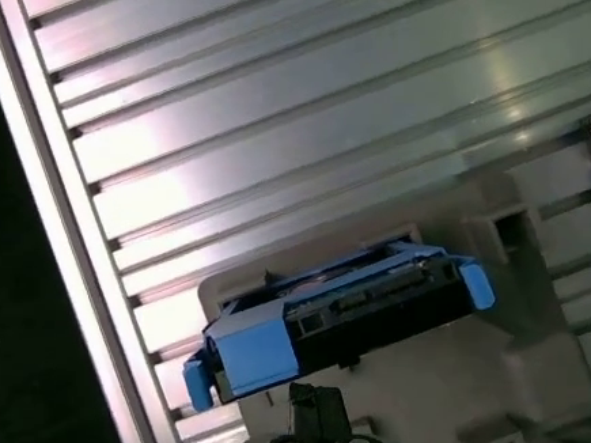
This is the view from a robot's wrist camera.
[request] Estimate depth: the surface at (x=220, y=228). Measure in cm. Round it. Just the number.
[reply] 36
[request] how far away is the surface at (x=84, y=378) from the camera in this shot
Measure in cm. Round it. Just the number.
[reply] 116
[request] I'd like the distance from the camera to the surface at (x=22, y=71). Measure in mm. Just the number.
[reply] 359
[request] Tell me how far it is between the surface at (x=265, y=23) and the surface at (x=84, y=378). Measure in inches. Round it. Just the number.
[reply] 41
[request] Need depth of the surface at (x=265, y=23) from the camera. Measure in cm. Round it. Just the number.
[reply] 35
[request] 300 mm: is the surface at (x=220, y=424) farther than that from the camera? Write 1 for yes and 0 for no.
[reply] 1
